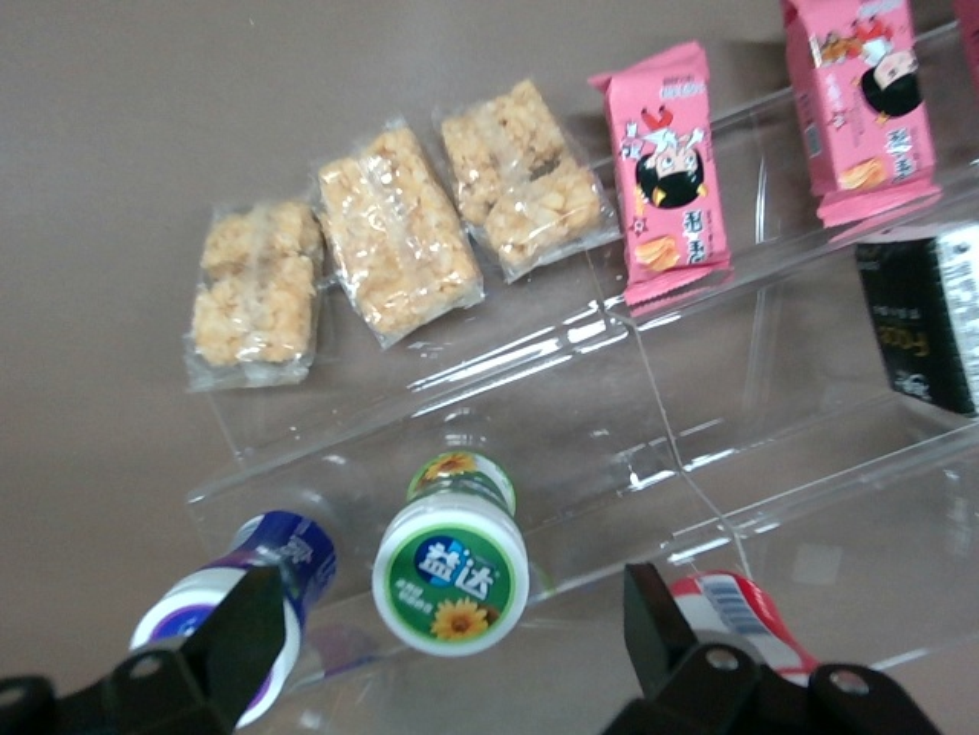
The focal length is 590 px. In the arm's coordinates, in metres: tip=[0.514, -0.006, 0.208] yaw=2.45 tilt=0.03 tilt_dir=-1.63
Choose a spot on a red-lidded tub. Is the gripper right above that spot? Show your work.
Red-lidded tub: pixel (735, 613)
Spot straight below the gripper: (472, 504)
Gap right in the image ≈ 0.088 m
Gap up in the image ≈ -0.035 m
Image right, in the arm's axes = (cos(yaw), sin(yaw)) = (cos(2.45), sin(2.45)) = (-0.770, 0.638)
Image up, in the arm's axes = (-sin(yaw), cos(yaw)) = (-0.638, -0.770)
Move = gap right * image right + gap up * image up = 0.088 * (-0.770, 0.638) + (-0.035) * (-0.638, -0.770) = (-0.045, 0.083) m
New position = tip + move = (0.514, -0.006) + (-0.045, 0.083) = (0.469, 0.077) m
Distance to move = sqrt((-0.045)^2 + 0.083^2) = 0.094 m
Lined up (within 0.02 m)? 0.094 >= 0.02, so no
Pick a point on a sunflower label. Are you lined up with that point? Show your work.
Sunflower label: pixel (452, 570)
Spot straight below the gripper: (472, 504)
Gap right in the image ≈ -0.007 m
Gap up in the image ≈ -0.021 m
Image right, in the arm's axes = (cos(yaw), sin(yaw)) = (cos(2.45), sin(2.45)) = (-0.770, 0.638)
Image up, in the arm's axes = (-sin(yaw), cos(yaw)) = (-0.638, -0.770)
Move = gap right * image right + gap up * image up = -0.007 * (-0.770, 0.638) + (-0.021) * (-0.638, -0.770) = (0.019, 0.012) m
New position = tip + move = (0.514, -0.006) + (0.019, 0.012) = (0.533, 0.006) m
Distance to move = sqrt(0.019^2 + 0.012^2) = 0.022 m
Lined up (within 0.02 m)? 0.022 >= 0.02, so no
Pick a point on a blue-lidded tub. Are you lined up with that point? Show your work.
Blue-lidded tub: pixel (282, 545)
Spot straight below the gripper: (472, 504)
Gap right in the image ≈ -0.086 m
Gap up in the image ≈ -0.032 m
Image right, in the arm's axes = (cos(yaw), sin(yaw)) = (cos(2.45), sin(2.45)) = (-0.770, 0.638)
Image up, in the arm's axes = (-sin(yaw), cos(yaw)) = (-0.638, -0.770)
Move = gap right * image right + gap up * image up = -0.086 * (-0.770, 0.638) + (-0.032) * (-0.638, -0.770) = (0.087, -0.030) m
New position = tip + move = (0.514, -0.006) + (0.087, -0.030) = (0.601, -0.036) m
Distance to move = sqrt(0.087^2 + (-0.030)^2) = 0.092 m
Lined up (within 0.02 m)? 0.092 >= 0.02, so no
